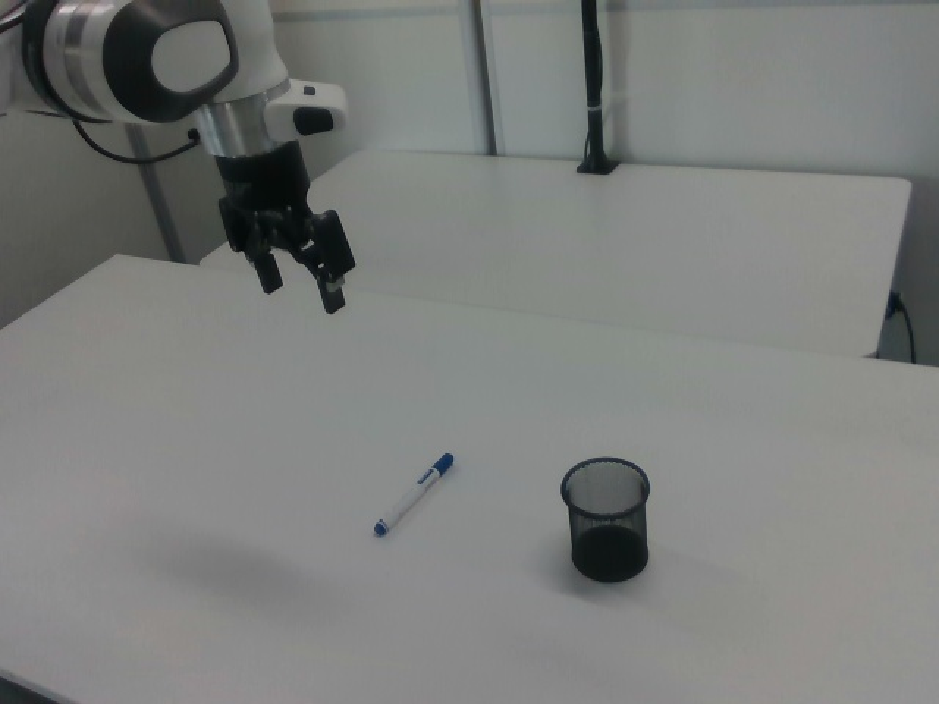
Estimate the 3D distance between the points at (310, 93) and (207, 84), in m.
0.115
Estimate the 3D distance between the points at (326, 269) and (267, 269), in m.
0.112
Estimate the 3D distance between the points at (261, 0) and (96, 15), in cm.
13.7
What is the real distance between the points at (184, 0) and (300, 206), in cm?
20.4
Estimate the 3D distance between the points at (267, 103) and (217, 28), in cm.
8.2
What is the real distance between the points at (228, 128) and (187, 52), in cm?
9.5
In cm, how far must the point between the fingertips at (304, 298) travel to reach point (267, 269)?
5.0
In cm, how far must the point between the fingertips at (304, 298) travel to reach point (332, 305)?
5.1
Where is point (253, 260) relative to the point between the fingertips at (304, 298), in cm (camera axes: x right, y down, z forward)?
-5.1, -3.8, -0.3
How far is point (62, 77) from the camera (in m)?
0.663
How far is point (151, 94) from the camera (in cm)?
64.9
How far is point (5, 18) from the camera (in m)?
0.689
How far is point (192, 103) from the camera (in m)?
0.678
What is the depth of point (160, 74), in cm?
64.5
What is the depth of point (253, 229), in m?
0.841
